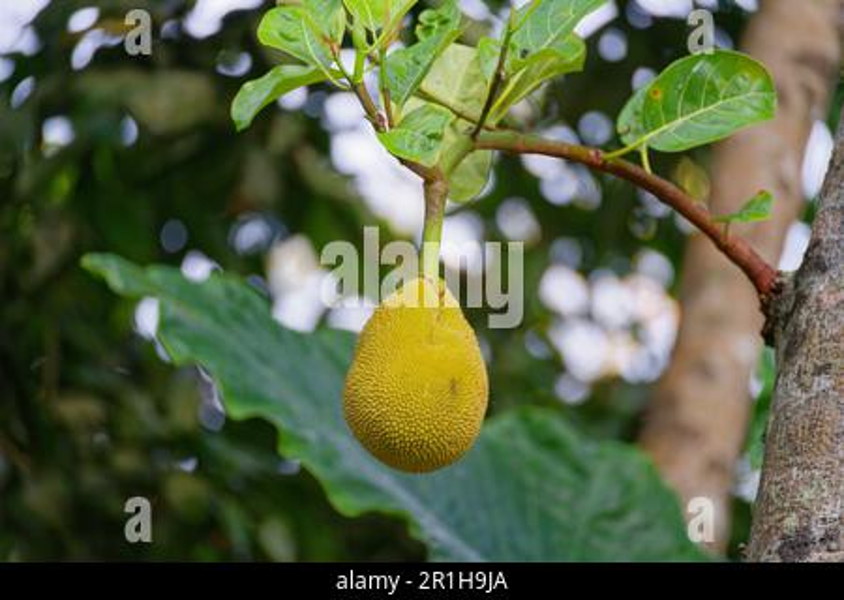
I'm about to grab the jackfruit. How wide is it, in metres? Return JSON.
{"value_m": 0.13}
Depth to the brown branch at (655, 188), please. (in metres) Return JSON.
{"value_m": 2.04}
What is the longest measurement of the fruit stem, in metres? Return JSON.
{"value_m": 0.09}
